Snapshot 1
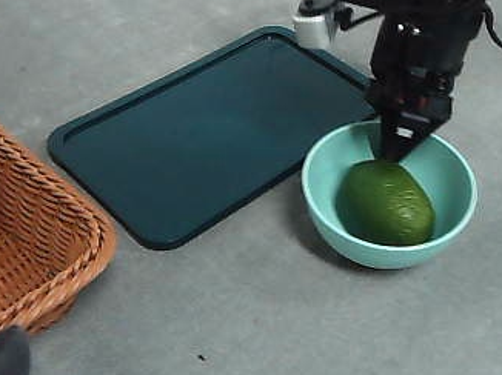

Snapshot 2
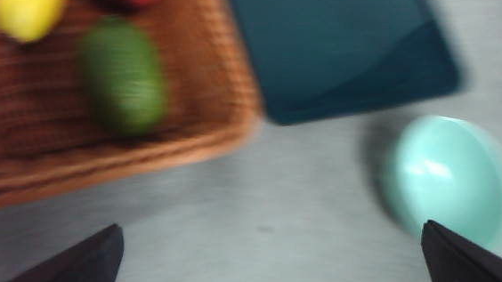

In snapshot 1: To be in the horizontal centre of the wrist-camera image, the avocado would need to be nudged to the left.
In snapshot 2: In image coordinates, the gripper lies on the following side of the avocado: right.
